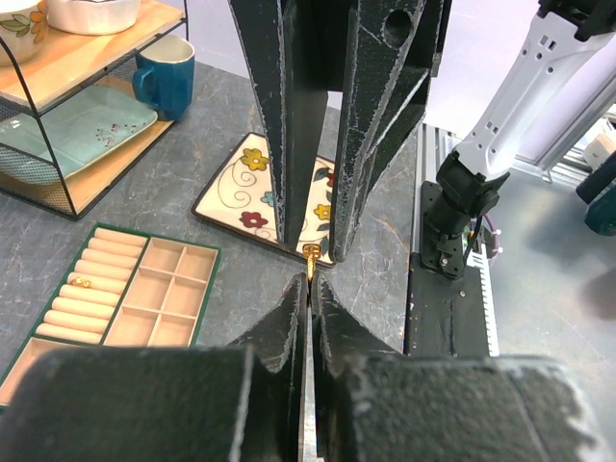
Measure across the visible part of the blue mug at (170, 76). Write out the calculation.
Physical size ~ 9.3 cm
Opposite edges: (133, 75), (194, 78)
Apparent size = sqrt((194 - 133)**2 + (78 - 75)**2) = 61 px
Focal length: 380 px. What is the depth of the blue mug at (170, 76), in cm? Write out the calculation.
Depth = focal length * physical size / apparent size = 380 * 9.3 / 61 = 57.9 cm
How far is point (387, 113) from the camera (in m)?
0.127
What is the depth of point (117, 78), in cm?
58.3
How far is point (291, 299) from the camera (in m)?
0.110
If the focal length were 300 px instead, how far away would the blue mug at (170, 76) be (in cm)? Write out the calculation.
Depth = focal length * physical size / apparent size = 300 * 9.3 / 61 = 45.7 cm
